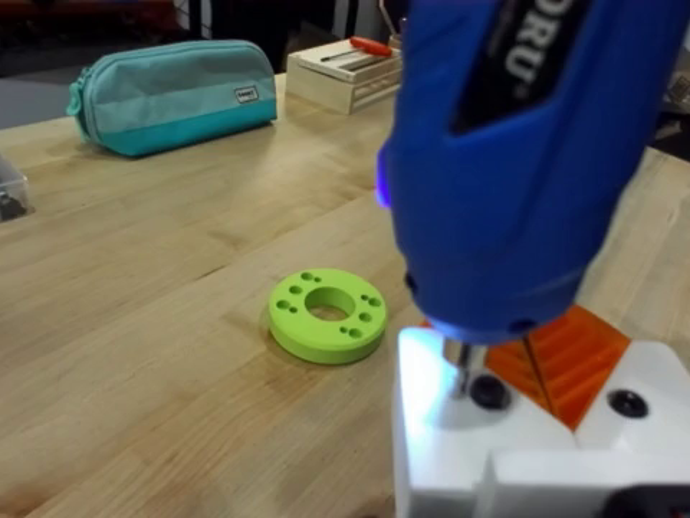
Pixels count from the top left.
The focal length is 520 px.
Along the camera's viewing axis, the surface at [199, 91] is 0.559 m out.
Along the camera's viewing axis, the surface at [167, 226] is 0.458 m out.
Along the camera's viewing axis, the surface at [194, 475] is 0.287 m out.
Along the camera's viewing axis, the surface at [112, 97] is 0.505 m out.
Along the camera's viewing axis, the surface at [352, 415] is 0.330 m out.
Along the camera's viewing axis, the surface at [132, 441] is 0.299 m out.
